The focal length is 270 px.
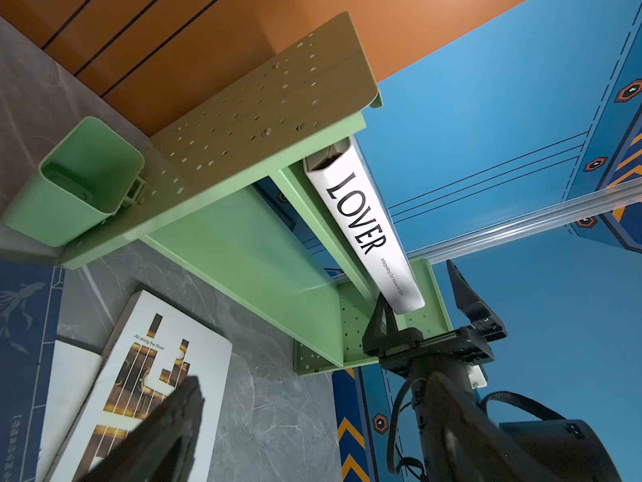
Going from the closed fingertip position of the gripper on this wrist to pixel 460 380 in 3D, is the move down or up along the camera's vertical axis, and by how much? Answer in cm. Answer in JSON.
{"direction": "down", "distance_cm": 7.3}

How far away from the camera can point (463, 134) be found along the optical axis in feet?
1.78

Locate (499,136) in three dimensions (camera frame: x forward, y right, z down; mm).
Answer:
(558, 366, -201)

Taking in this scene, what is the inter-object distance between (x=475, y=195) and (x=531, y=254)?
0.26 m

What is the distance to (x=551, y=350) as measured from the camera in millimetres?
678

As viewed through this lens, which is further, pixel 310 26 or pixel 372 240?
pixel 310 26

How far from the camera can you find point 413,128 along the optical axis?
0.52 m

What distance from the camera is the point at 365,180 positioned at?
224 mm

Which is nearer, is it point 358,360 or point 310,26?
point 310,26

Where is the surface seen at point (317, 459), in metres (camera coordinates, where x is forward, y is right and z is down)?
(0.621, -0.009, 0.463)

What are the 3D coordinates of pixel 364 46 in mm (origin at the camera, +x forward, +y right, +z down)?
(395, 64, -268)

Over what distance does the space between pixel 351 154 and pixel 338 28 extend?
0.495 feet

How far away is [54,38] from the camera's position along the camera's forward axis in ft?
1.13

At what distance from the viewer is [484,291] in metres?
0.80

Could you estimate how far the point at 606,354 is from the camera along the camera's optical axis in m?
0.63

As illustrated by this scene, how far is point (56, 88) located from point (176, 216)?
28.7 cm

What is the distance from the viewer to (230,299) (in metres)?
0.51

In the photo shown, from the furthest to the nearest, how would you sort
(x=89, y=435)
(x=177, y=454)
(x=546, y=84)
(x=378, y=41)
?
(x=546, y=84), (x=378, y=41), (x=89, y=435), (x=177, y=454)

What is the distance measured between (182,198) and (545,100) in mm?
631

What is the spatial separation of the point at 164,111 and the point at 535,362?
0.96 meters

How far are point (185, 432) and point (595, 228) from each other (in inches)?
40.37

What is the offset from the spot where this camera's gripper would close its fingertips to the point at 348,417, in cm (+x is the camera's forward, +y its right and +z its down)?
(71.7, 8.4, 43.9)

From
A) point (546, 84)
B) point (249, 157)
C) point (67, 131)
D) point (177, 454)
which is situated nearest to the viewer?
point (177, 454)

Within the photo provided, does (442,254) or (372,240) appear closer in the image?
(372,240)

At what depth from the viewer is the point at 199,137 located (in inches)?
11.45

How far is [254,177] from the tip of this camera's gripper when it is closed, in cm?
15.6

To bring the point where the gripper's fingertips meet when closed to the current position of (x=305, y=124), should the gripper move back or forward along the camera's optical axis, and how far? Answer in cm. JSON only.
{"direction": "forward", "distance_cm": 10.2}
